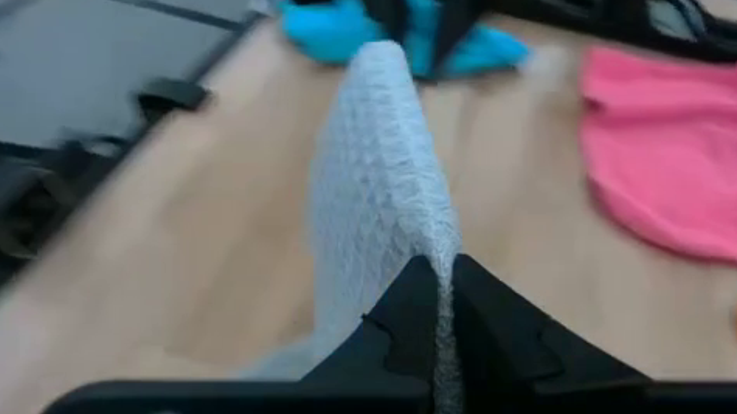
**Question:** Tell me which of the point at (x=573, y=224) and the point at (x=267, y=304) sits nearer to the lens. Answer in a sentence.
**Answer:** The point at (x=267, y=304) sits closer.

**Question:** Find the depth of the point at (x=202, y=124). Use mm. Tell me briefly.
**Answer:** Approximately 402 millimeters.

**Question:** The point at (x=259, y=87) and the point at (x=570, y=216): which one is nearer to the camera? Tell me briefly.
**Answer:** Should be the point at (x=570, y=216).

